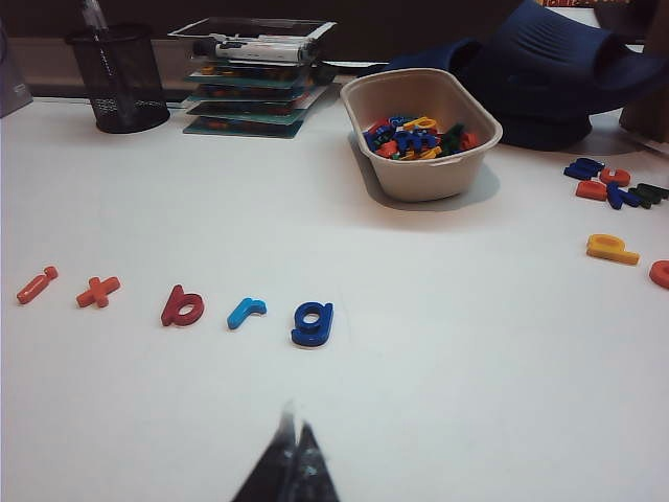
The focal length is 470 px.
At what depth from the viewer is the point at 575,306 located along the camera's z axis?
0.296 meters

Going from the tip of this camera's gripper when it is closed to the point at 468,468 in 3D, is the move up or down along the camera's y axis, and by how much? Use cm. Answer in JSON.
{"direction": "down", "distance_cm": 6.1}

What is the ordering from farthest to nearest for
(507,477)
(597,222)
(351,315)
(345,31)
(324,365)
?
(345,31)
(597,222)
(351,315)
(324,365)
(507,477)

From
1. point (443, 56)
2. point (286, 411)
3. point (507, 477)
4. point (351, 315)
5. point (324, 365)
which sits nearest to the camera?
point (507, 477)

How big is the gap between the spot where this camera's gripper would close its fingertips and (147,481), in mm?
156

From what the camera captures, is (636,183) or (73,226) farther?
(636,183)

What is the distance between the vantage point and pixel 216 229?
0.378m

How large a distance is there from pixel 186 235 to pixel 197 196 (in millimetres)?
63

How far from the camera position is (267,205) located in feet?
1.332

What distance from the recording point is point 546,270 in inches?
12.80

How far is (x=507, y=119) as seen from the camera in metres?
0.473

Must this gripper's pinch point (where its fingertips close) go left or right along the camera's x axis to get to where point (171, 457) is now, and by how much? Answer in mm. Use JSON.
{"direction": "left", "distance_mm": 70}

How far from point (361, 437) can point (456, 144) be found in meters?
0.284

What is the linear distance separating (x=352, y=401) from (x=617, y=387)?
0.137m

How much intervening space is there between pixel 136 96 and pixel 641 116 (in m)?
0.534

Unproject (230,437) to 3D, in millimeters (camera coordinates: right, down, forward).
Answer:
(-53, 91, 231)

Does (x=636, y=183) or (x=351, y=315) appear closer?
(x=351, y=315)

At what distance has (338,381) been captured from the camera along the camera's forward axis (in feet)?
0.839

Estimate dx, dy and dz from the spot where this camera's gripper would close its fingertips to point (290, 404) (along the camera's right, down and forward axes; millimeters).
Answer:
(-17, 42, 149)

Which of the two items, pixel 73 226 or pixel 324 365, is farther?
pixel 73 226

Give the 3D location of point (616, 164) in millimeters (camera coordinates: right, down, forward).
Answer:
(257, -79, 445)

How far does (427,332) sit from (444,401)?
4.8 cm

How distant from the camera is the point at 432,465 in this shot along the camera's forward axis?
0.216 m

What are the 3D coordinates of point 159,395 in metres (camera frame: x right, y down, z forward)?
(-0.095, 0.077, 0.251)

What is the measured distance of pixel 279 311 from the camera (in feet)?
0.989

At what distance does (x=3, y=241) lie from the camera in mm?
372

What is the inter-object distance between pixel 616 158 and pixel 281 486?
0.482m
